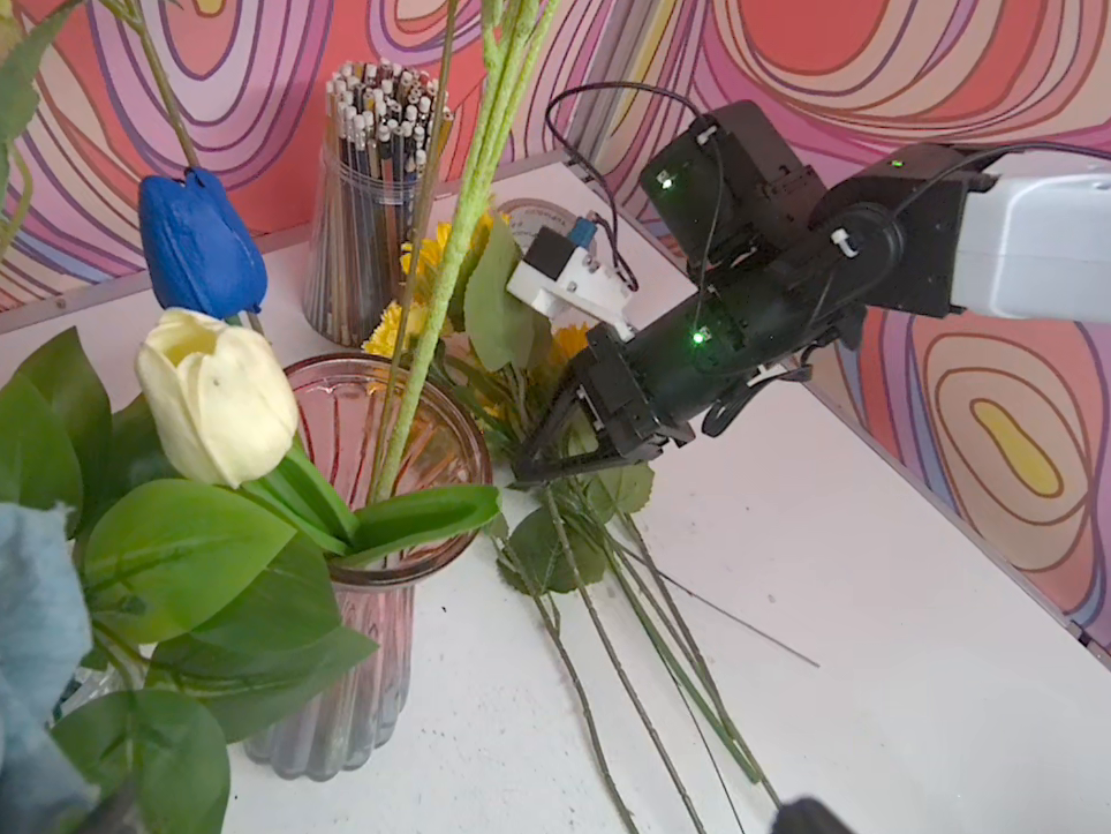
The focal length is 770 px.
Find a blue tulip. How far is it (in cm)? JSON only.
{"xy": [205, 261], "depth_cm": 22.1}
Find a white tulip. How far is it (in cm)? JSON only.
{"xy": [212, 381], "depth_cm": 17.2}
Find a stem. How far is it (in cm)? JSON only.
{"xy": [597, 626], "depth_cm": 50.9}
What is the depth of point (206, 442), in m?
0.18
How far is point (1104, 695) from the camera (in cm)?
57.9
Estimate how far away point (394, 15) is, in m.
0.64
